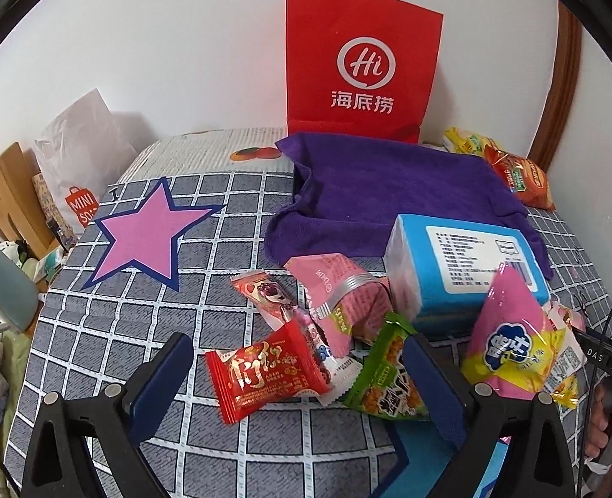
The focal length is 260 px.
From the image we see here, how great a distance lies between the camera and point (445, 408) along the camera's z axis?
6.5 cm

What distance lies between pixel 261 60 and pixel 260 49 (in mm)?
22

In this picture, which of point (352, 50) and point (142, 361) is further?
point (352, 50)

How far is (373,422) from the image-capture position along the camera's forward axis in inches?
5.63

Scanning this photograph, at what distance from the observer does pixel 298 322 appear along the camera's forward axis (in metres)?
0.179

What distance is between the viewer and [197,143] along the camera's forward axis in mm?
415

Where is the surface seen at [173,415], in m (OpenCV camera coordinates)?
(-0.094, 0.117, 0.136)

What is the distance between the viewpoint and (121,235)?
25.2 cm

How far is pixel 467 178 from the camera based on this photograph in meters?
0.354

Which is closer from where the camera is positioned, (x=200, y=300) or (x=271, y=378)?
(x=271, y=378)

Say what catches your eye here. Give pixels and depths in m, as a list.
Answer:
- red snack packet (267, 375): 0.149 m
- purple towel (387, 193): 0.316 m
- pink star (149, 234): 0.255 m
- red paper bag (361, 63): 0.290 m
- blue box (465, 265): 0.171 m
- pink-and-yellow bag (512, 339): 0.125 m

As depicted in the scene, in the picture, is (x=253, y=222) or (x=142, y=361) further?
(x=253, y=222)

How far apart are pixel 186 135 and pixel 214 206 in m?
0.267

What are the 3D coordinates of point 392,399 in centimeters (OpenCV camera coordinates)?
(5.6, 9.4, 13.7)

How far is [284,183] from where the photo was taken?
12.67 inches

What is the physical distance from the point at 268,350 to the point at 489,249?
198 millimetres

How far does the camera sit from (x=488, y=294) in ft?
0.502

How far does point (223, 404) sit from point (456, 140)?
1.834 ft
